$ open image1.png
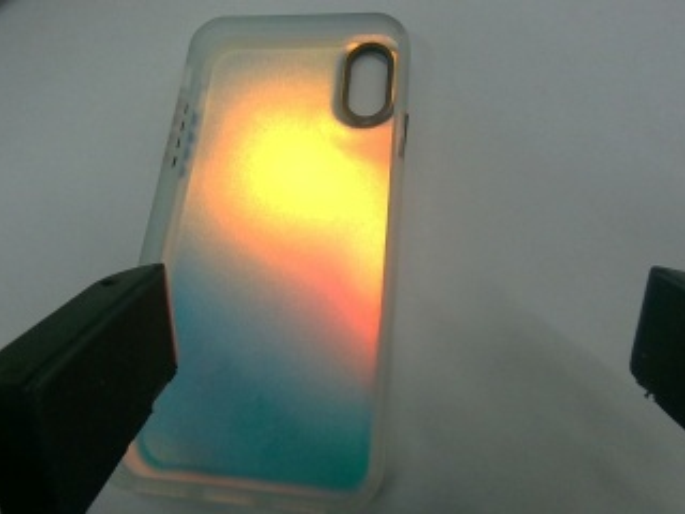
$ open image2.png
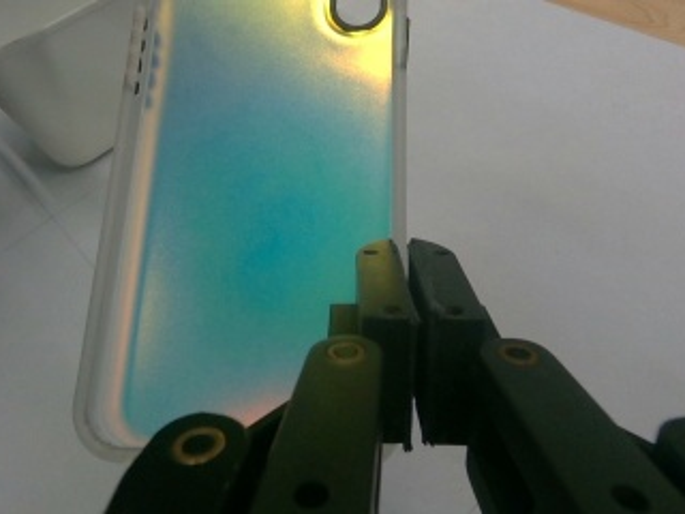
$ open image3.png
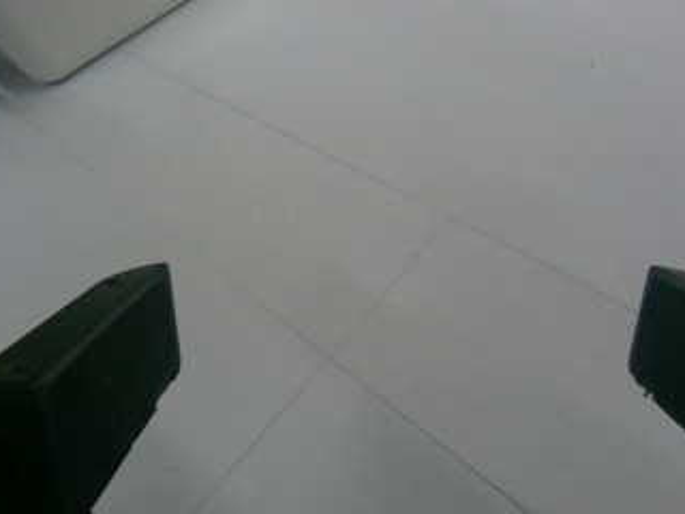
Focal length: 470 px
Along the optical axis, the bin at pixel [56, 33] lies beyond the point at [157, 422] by 145 mm.
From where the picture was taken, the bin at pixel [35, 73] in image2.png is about 277 mm away.
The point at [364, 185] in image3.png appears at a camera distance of 256 mm.
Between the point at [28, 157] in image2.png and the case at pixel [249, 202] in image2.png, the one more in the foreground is the case at pixel [249, 202] in image2.png.
